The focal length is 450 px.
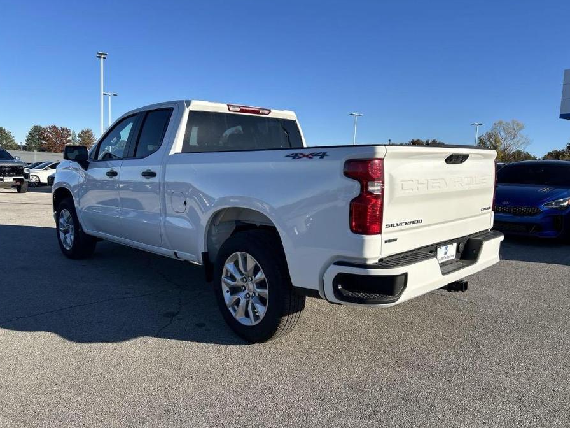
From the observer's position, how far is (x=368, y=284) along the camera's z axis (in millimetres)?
2874

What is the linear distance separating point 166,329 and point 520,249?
20.7ft

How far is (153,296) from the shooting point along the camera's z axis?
481cm

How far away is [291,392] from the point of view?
9.54 feet

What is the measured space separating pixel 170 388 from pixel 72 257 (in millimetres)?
4238

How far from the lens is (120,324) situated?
13.1 feet

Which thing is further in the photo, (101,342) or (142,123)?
(142,123)

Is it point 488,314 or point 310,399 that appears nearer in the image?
point 310,399

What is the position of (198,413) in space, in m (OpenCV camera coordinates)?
(-0.51, 1.18, 2.67)

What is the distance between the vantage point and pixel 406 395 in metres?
2.87

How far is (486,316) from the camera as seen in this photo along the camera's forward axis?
14.1 ft

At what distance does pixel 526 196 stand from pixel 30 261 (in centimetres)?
828

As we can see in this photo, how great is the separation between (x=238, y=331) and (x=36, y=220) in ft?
29.3

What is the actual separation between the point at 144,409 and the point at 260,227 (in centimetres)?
171

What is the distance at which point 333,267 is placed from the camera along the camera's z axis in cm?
295

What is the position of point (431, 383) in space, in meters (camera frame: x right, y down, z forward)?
(0.99, 1.14, 3.03)

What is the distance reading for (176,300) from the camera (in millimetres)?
4696

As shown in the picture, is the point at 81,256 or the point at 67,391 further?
the point at 81,256

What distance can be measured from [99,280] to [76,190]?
1.51m

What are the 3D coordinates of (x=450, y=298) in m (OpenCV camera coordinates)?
(1.78, 0.90, 4.81)

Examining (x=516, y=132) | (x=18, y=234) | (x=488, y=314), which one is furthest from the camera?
(x=516, y=132)

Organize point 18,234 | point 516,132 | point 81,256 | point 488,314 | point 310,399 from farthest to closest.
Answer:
point 516,132 > point 18,234 > point 81,256 > point 488,314 > point 310,399

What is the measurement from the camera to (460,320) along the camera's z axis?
13.7ft
